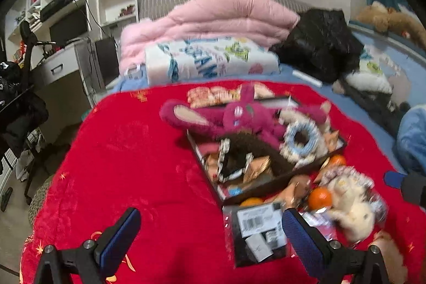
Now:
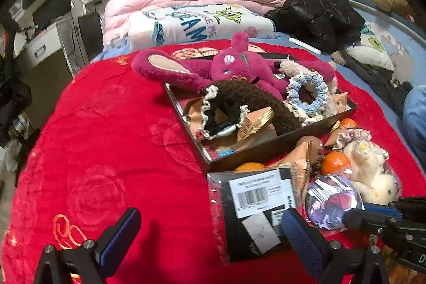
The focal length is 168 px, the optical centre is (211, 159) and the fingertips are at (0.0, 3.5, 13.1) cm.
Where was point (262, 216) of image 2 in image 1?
[259, 235]
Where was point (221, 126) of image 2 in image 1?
[231, 171]
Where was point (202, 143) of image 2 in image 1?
[217, 183]
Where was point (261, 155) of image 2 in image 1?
[260, 192]
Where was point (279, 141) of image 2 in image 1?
[275, 182]
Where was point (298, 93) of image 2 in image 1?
[293, 139]
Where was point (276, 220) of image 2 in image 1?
[269, 239]
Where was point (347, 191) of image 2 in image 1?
[324, 225]
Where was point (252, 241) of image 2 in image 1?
[252, 253]
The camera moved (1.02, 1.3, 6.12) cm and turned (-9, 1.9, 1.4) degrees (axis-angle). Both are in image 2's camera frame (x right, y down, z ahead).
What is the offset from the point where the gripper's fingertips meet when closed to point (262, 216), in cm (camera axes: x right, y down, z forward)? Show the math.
In image 1: (259, 235)
Lens distortion: too large to triangulate
Depth ~ 12.2 cm
Right of the camera ~ 4.0 cm
Down from the camera ~ 4.5 cm
From the fingertips = (right, down, depth) - fingertips = (4.0, 4.5, 12.2) - (0.0, 3.5, 13.1) = (4.0, 1.0, -0.9) cm
Between the fingers? maybe
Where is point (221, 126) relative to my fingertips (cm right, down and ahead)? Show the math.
In image 1: (231, 171)
Lens distortion: small
With the camera's turn undone = (231, 171) rotated by (9, -1.9, -1.4) degrees = (225, 144)
Disparity in y = 144 - 126 = 18 px
Pixels from centre = 144 - 159 = -15 px
Depth = (focal length * move down - pixels from centre * move ahead) / disparity = (168 * 1.3 - (-15) * 6.12) / 18 = (218.4 - (-91.8)) / 18 = 310.2 / 18 = 17.2 cm
Right of the camera = (x - centre x) * depth / focal length = (221 - 211) * 17.2 / 168 = 1.0 cm
Down from the camera = (y - centre y) * depth / focal length = (126 - 159) * 17.2 / 168 = -3.4 cm
From the fingertips = (right, down, depth) - fingertips = (1.0, -3.4, 17.2) - (0.0, 3.5, 13.1) = (1.0, -6.9, 4.1) cm
Between the fingers? no
